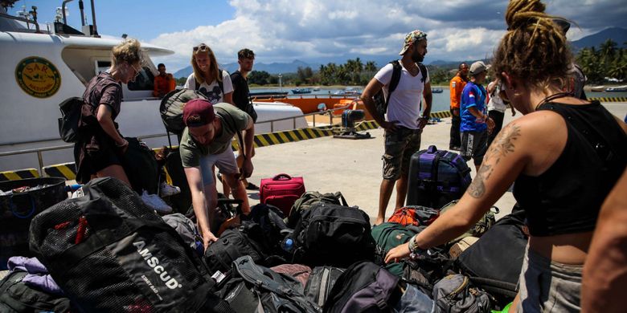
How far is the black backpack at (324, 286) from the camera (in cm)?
259.6
